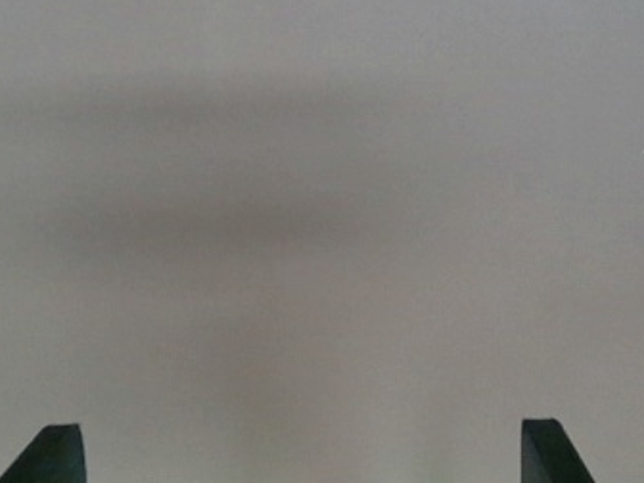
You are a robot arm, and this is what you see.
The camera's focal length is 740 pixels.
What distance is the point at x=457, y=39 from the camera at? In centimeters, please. 59.0
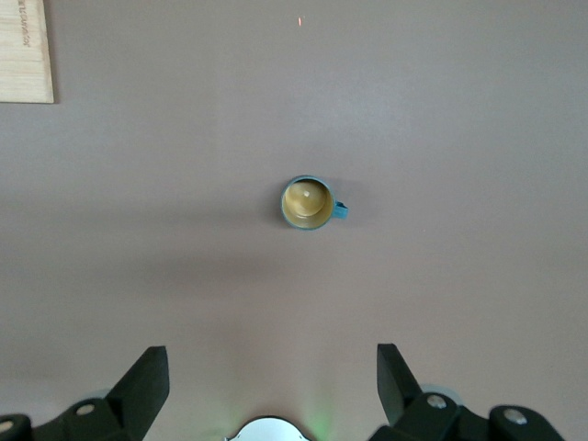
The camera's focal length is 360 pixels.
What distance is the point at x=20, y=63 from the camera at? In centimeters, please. 58.8
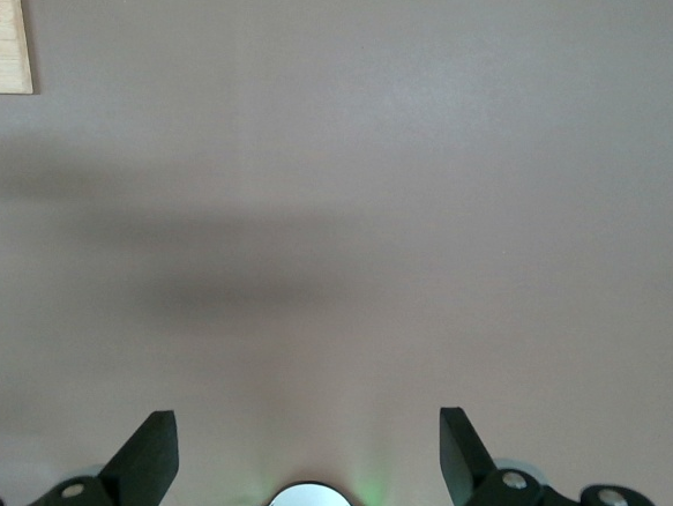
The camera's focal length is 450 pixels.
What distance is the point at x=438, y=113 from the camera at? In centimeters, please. 58.9
